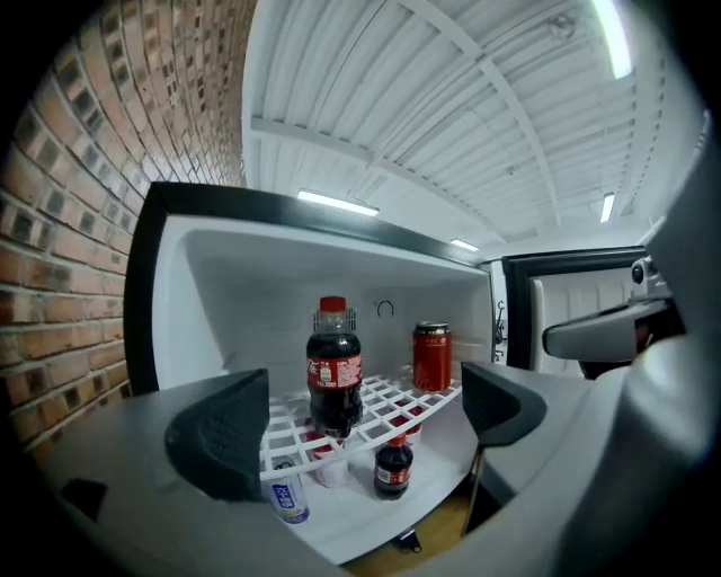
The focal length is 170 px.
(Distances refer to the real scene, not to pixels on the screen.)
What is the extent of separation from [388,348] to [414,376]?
0.110 m

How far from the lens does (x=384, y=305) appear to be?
383 mm

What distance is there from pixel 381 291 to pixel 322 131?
1879 mm

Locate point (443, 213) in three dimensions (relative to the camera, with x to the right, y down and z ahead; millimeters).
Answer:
(1456, -1311, 2758)

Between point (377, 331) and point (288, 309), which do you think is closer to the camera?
point (288, 309)

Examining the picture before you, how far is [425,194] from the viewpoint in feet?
7.163

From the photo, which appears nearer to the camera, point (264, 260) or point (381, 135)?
point (264, 260)

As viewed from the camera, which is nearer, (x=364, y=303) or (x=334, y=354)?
(x=334, y=354)

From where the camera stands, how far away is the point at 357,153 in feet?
5.056

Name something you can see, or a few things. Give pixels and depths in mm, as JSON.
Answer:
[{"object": "fridge shelf", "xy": [389, 399], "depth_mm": 234}]

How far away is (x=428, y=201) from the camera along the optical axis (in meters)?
2.441

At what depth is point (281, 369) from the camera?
0.830ft

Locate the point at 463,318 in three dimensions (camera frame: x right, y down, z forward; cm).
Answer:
(18.3, 5.8, 27.8)

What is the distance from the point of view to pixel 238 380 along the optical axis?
6.6 centimetres

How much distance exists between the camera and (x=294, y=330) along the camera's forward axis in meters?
0.275

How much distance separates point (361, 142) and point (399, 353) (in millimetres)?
2013

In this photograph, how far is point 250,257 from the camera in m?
0.112

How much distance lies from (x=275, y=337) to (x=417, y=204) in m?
2.899
